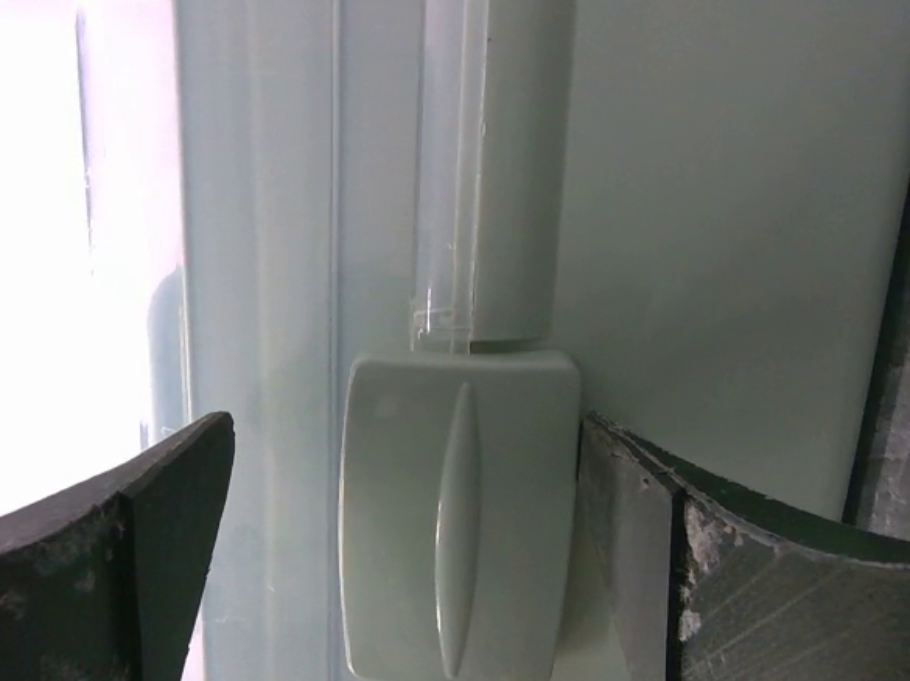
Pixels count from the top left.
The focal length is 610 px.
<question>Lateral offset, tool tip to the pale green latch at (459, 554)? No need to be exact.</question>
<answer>Right: 14 mm</answer>
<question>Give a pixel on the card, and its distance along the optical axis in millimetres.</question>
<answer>Not in frame</answer>
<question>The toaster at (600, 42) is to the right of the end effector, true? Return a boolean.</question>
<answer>Not visible</answer>
